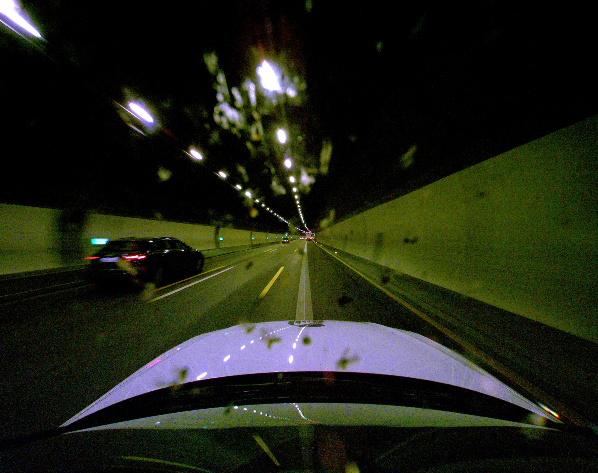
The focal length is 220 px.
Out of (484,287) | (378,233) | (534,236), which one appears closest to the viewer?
(534,236)

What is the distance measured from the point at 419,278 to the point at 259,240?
55.8 meters

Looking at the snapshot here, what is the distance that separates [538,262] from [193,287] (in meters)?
8.02

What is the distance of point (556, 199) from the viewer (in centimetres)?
357

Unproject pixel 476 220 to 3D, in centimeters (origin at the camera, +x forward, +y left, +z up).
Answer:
(526, -407, 33)

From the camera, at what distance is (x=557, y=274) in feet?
11.4

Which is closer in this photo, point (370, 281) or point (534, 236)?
point (534, 236)

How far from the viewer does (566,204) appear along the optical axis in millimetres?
3428

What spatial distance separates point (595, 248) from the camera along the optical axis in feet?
10.1

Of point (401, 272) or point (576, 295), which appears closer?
point (576, 295)

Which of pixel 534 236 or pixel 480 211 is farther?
pixel 480 211

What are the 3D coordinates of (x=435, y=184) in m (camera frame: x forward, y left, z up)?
(6.55, -3.88, 1.45)

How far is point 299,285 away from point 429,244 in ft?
14.4

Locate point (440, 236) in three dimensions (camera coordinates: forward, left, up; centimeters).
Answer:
(663, -407, -3)

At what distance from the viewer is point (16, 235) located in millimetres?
9945

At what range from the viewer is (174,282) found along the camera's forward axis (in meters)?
7.64

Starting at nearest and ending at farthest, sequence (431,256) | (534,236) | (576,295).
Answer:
(576,295) < (534,236) < (431,256)

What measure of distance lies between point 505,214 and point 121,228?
2004 cm

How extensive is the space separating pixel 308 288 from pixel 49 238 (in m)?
13.8

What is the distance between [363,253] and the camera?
1458 cm

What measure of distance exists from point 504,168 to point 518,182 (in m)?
0.38

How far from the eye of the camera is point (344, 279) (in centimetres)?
807

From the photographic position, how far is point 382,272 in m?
8.73
